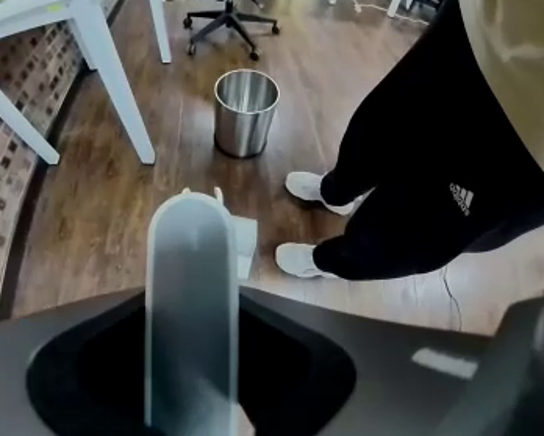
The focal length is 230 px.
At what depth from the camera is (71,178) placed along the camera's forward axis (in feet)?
2.592

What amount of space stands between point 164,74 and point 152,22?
0.713 metres

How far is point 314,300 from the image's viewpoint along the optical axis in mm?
920

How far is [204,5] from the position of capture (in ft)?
4.615

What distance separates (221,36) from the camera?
129.1cm

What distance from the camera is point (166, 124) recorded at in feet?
3.247

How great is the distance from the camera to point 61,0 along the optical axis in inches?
8.62

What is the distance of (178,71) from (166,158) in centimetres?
61.9

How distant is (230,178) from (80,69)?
116.2 cm

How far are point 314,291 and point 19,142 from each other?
1.336 meters

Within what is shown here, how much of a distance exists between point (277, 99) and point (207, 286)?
862 mm

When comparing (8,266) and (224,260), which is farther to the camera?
(8,266)

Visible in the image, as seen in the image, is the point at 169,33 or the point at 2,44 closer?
the point at 2,44

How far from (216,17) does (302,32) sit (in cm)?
66.4

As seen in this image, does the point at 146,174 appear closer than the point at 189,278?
No

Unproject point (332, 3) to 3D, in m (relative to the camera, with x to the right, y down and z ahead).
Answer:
(0.725, -1.891, 1.743)

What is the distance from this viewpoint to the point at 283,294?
0.898 m

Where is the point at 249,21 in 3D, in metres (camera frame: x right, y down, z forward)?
(-0.056, -1.284, 1.257)

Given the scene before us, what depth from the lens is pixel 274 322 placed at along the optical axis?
78 millimetres

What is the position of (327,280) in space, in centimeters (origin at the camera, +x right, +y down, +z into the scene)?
(21.6, 23.9, 95.9)

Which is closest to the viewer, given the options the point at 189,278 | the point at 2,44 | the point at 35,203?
the point at 189,278

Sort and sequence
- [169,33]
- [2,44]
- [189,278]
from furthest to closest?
[169,33], [2,44], [189,278]

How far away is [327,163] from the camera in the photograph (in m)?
1.108
